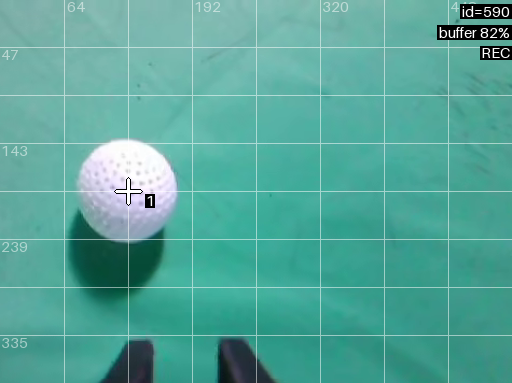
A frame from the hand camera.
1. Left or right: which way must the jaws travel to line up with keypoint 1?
Left
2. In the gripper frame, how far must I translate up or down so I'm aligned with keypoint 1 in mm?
Up by 20mm
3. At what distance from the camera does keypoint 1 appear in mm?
Approx. 195mm
